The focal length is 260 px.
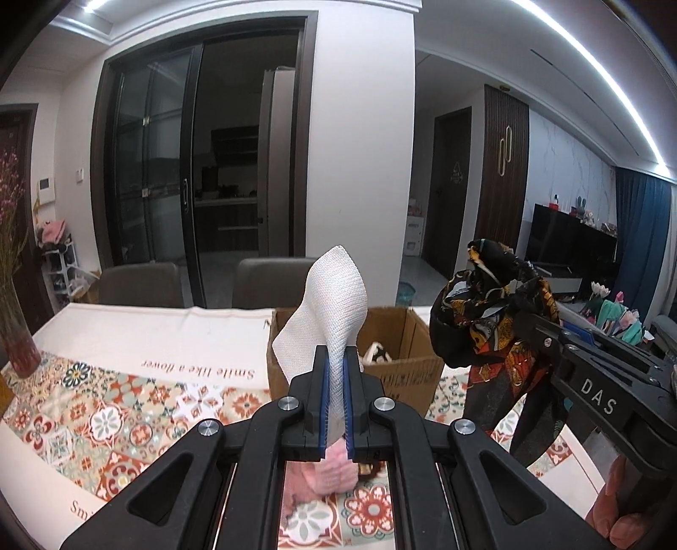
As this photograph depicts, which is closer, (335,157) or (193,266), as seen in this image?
(335,157)

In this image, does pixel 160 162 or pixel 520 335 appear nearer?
pixel 520 335

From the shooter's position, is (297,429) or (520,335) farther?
(520,335)

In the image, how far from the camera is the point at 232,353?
53.2 cm

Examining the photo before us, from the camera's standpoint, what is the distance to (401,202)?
1448mm

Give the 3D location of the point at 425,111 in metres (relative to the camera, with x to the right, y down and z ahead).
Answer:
(1.319, -2.595, 3.034)

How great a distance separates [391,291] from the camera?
1684 mm

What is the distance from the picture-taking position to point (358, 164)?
4.378ft

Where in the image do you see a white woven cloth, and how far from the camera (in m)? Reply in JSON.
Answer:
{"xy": [329, 304], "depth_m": 0.126}

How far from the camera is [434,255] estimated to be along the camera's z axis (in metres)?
3.357

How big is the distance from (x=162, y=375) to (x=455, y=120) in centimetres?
351.6

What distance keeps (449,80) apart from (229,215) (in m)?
3.383

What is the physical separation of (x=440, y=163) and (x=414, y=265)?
147.1cm

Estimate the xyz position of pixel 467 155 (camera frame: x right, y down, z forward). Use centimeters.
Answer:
(148.4, -149.2, 237.5)

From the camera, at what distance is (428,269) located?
10.900 feet

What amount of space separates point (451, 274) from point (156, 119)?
10.719ft

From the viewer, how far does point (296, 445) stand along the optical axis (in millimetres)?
64

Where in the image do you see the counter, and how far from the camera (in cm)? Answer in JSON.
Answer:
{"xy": [127, 338], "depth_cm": 51.6}

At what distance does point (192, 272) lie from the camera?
1571 millimetres
